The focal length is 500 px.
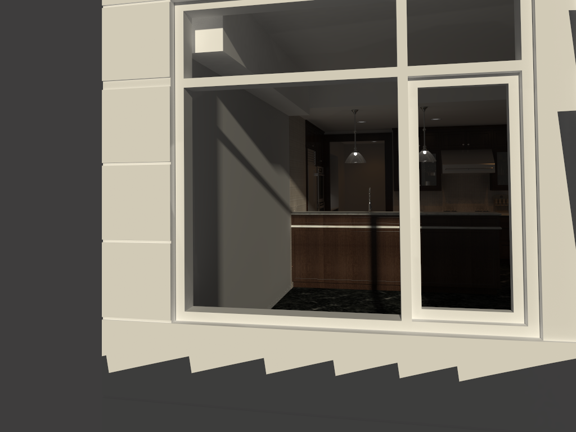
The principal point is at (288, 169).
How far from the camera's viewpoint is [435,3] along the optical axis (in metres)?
4.11

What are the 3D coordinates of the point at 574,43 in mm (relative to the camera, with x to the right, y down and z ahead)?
(1677, -736, 2911)

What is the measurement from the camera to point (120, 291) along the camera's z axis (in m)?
3.42

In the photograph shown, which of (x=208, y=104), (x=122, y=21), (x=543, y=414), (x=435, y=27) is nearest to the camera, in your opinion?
(x=543, y=414)

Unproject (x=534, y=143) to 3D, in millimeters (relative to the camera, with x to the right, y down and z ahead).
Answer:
(1479, -156, 2984)

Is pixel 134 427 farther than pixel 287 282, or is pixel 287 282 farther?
pixel 287 282

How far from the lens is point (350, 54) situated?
573cm

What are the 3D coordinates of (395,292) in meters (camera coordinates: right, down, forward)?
(1.48, 1.70, 6.85)

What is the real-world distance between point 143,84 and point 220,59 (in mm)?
701

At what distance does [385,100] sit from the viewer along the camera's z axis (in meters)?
6.88

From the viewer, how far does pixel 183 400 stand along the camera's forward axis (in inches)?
130

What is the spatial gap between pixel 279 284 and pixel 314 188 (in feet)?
9.80

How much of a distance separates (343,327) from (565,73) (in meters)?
2.04

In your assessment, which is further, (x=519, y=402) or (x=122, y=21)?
(x=122, y=21)

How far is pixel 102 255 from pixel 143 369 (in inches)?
32.6

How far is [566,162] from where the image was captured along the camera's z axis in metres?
2.90

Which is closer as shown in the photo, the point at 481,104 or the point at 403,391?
the point at 403,391

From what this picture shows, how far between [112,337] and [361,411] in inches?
68.3

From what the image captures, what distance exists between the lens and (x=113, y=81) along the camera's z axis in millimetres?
3485

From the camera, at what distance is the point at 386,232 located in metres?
6.92

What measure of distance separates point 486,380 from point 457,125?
716 cm

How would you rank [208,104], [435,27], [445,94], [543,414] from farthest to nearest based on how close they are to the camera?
[445,94]
[435,27]
[208,104]
[543,414]

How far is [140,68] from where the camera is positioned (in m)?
3.43
